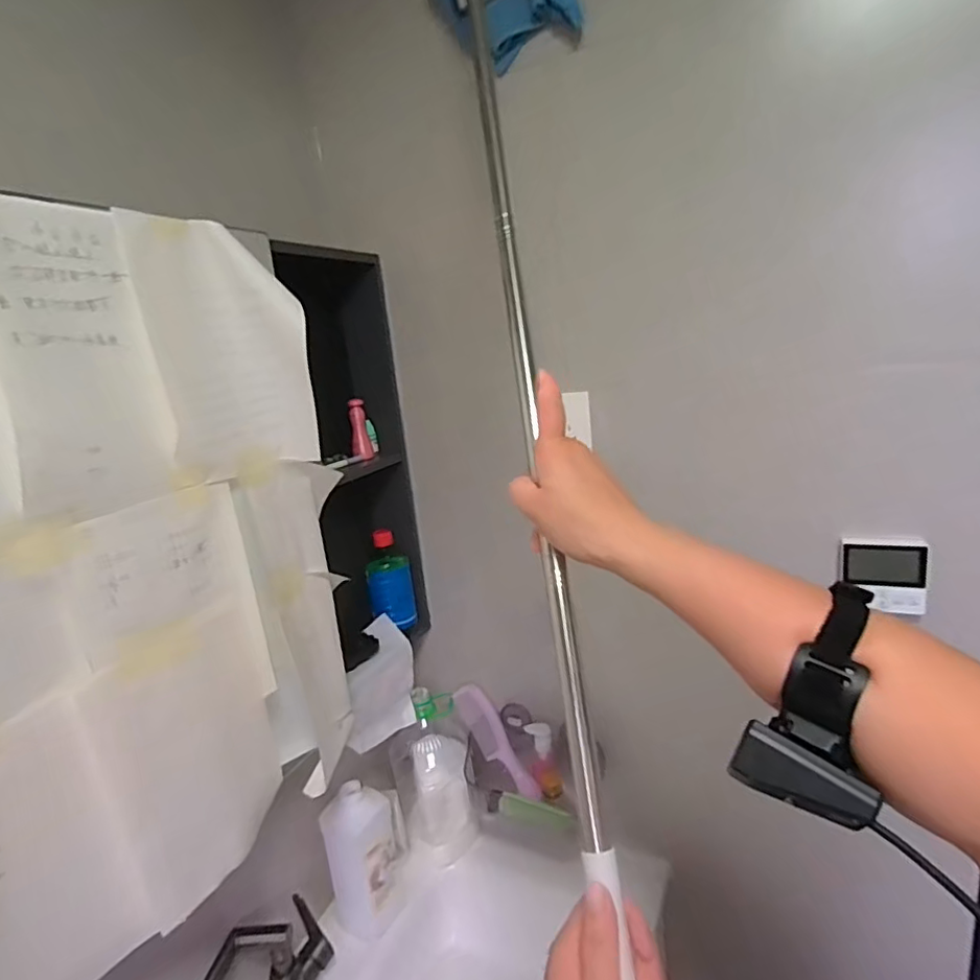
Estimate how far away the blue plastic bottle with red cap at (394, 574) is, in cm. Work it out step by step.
Edge pixels: (384, 528), (402, 631)
Real size ~ 17.1 cm
Size in pixels = sqrt((402 - 384)**2 + (631 - 528)**2) = 105 px
Focal length ~ 600 px
Depth = focal length * real size / size in pixels = 600 * 17.1 / 105 = 97.7 cm
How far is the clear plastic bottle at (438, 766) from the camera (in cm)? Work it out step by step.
Edge pixels: (420, 687), (443, 866)
Real size ~ 30.5 cm
Size in pixels = sqrt((443 - 420)**2 + (866 - 687)**2) = 180 px
Depth = focal length * real size / size in pixels = 600 * 30.5 / 180 = 101.7 cm
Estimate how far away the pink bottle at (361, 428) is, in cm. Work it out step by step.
Edge pixels: (350, 399), (367, 460)
Real size ~ 9.9 cm
Size in pixels = sqrt((367 - 350)**2 + (460 - 399)**2) = 63 px
Depth = focal length * real size / size in pixels = 600 * 9.9 / 63 = 94.3 cm
